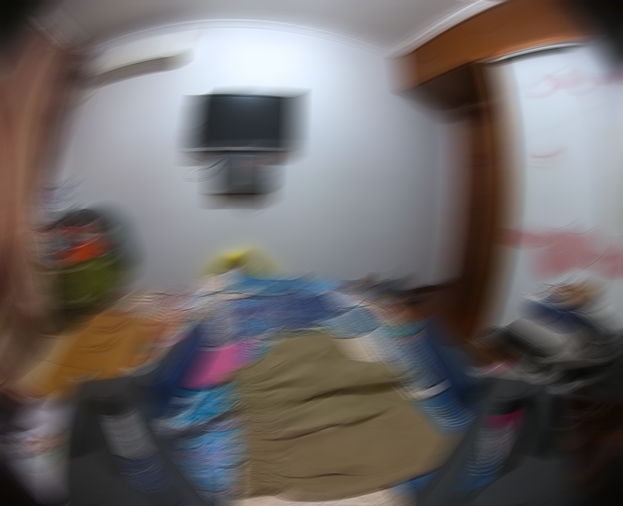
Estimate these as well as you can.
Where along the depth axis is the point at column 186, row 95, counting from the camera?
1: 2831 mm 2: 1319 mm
2: 1319 mm
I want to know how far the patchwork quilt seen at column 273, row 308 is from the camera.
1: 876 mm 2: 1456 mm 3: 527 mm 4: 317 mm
1: 876 mm
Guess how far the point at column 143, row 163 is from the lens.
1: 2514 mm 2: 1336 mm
2: 1336 mm
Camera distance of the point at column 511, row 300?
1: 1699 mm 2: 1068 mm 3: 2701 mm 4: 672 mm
2: 1068 mm
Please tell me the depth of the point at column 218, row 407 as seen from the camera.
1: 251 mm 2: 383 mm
2: 383 mm
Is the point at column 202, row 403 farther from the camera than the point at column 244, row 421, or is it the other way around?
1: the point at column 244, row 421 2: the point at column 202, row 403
2: the point at column 202, row 403
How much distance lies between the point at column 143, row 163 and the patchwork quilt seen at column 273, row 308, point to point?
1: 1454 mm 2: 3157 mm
1: 1454 mm
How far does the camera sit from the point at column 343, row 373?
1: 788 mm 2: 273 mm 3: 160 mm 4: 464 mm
4: 464 mm
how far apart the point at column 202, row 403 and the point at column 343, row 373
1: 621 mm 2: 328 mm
2: 328 mm
